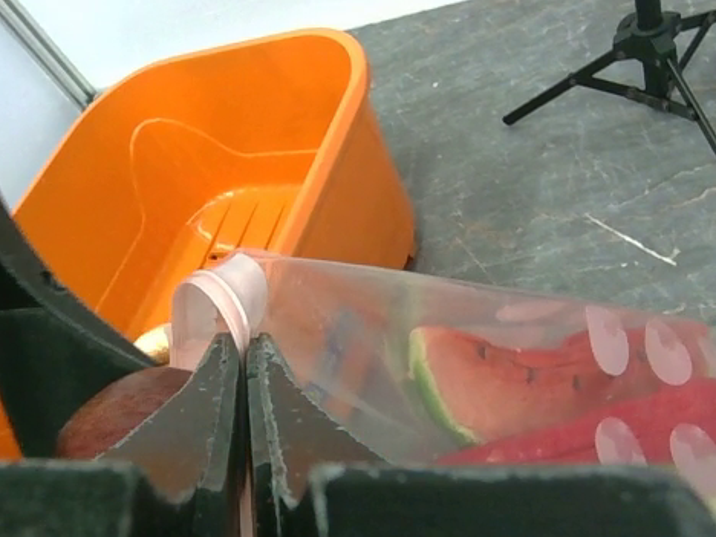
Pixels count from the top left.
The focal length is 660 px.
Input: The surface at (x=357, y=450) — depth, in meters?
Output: about 0.084 meters
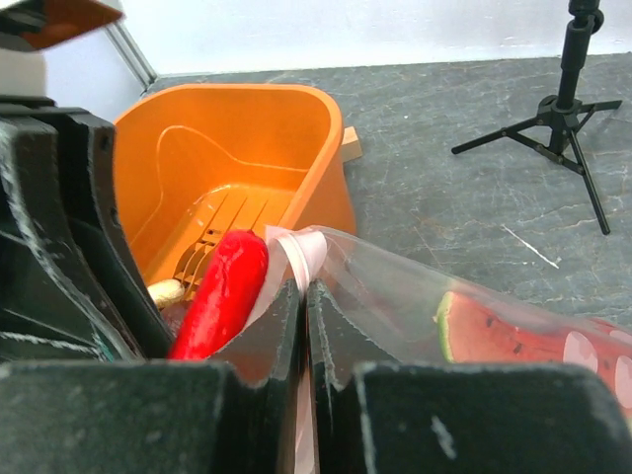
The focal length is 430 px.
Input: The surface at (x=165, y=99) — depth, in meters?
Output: about 0.468 meters
